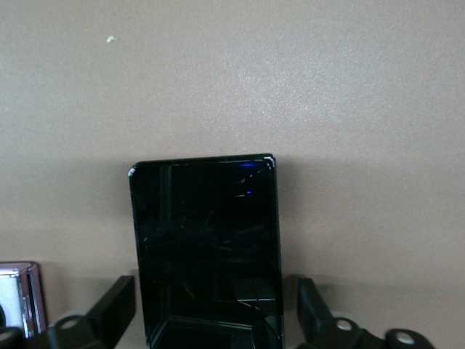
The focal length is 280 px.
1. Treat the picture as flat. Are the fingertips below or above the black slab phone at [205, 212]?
The fingertips appear below the black slab phone at [205, 212] in the picture.
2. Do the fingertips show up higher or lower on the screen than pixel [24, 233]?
In the picture, the fingertips appear lower than pixel [24, 233].
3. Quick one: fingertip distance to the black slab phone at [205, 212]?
The gap between the jaw tips and the black slab phone is about 5.6 cm.
